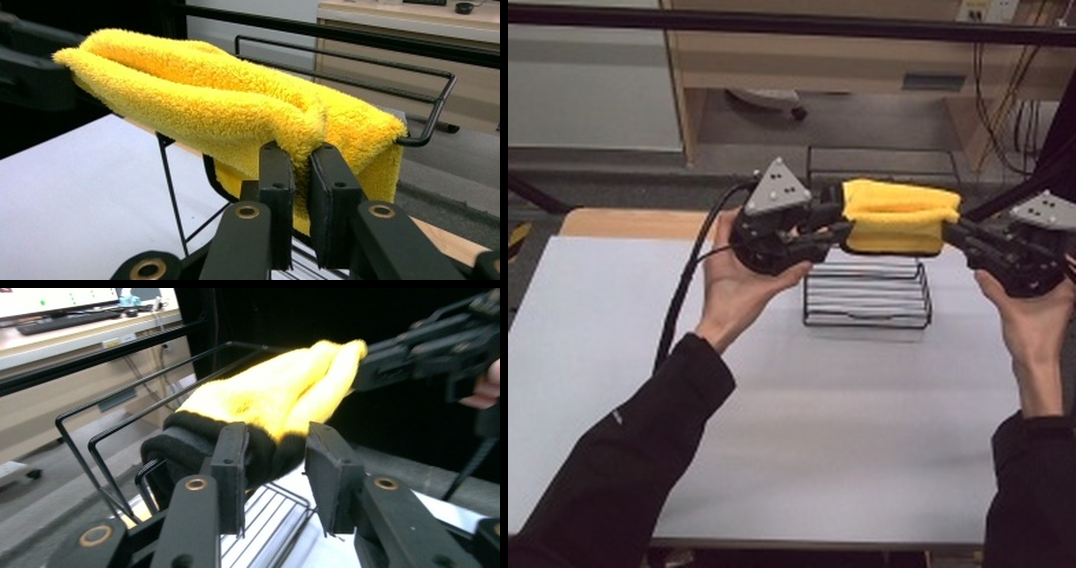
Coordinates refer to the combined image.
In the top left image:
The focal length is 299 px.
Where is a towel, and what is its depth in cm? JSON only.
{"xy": [206, 97], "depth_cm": 11.3}
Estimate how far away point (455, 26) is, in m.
1.06
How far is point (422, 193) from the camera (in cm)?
137.9
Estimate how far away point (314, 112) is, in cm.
10.7
